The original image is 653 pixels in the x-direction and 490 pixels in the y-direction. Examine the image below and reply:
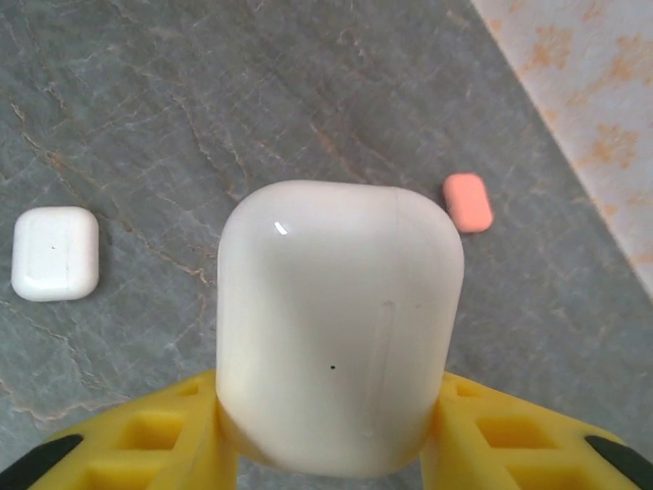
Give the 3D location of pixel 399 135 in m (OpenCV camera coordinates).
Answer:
(0.069, -0.107, 0.400)

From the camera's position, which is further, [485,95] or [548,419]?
[485,95]

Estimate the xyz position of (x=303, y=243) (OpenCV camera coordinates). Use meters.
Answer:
(-0.005, 0.000, 0.071)

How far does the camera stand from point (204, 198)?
0.30 m

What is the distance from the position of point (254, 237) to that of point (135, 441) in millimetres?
41

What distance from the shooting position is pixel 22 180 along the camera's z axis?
26.2 cm

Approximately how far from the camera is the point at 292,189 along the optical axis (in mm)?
76

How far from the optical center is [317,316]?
2.86 inches

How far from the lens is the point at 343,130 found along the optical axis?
37.5cm

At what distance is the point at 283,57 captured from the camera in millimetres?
374

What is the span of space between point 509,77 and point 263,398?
0.55 meters

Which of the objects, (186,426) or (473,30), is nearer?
(186,426)

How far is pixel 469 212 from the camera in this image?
0.38 metres

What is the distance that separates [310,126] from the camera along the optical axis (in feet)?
1.19

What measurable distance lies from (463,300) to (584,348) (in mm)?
155

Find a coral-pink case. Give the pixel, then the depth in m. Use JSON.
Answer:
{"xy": [467, 201], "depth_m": 0.380}

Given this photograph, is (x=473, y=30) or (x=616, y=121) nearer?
(x=616, y=121)

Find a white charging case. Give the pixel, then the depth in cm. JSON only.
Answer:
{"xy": [339, 327], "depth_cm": 7.3}

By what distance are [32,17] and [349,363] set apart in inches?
14.60
